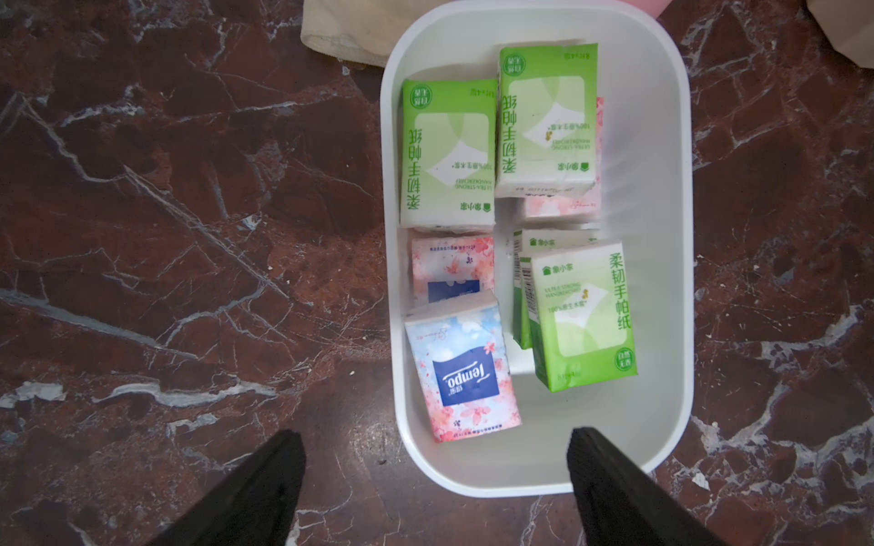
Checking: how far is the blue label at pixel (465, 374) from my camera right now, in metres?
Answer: 0.170 metres
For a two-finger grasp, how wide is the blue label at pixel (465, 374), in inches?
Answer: 1.3 inches
